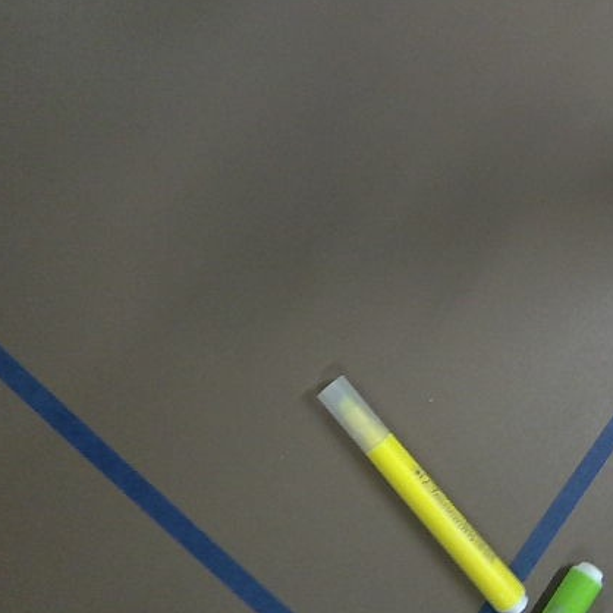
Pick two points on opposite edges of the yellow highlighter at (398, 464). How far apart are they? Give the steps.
True size: about 13.8 cm
Opposite edges: (330, 383), (521, 611)
Size in the image = sqrt((521 - 330)^2 + (611 - 383)^2) = 297 px
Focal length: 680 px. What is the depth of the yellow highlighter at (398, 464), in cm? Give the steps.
Distance from the camera = focal length * true size / size in the image = 680 * 13.8 / 297 = 31.6 cm
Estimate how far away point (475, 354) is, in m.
0.343
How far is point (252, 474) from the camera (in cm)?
30.9
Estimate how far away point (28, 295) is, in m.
0.310
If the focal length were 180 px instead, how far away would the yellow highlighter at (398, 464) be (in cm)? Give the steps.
Distance from the camera = focal length * true size / size in the image = 180 * 13.8 / 297 = 8.4 cm
